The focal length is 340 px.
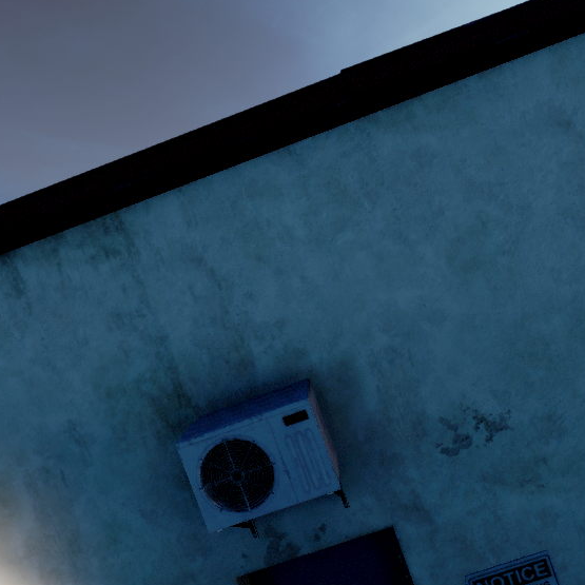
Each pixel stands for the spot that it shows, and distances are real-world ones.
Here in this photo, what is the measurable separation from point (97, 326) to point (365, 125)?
220 cm

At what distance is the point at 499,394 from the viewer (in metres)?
2.14

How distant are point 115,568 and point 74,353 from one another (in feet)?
4.98

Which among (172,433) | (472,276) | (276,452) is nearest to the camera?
(276,452)

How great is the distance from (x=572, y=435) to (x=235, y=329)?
2.32m

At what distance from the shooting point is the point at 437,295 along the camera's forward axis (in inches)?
84.7

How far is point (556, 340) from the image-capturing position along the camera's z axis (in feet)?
6.90

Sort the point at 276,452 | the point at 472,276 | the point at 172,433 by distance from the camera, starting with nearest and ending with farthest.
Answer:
the point at 276,452 < the point at 472,276 < the point at 172,433

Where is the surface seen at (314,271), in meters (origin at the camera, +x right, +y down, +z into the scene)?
(0.15, -0.14, 2.21)

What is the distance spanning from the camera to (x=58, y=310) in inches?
92.2

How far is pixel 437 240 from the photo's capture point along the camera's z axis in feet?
7.03

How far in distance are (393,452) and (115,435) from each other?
1883 millimetres

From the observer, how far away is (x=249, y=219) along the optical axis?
7.32 feet

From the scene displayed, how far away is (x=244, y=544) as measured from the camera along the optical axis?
7.53 feet

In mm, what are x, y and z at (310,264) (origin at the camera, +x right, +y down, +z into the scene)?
(122, -186, 2207)

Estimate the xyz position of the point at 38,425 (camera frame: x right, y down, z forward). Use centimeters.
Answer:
(-173, 91, 238)

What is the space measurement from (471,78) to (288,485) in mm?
2682

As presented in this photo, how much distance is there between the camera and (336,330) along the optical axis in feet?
7.24

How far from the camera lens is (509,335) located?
2.12 meters

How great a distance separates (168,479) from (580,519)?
2763mm

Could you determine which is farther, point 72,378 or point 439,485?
point 72,378

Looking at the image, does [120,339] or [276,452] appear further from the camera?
[120,339]

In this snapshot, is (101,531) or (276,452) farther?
(101,531)
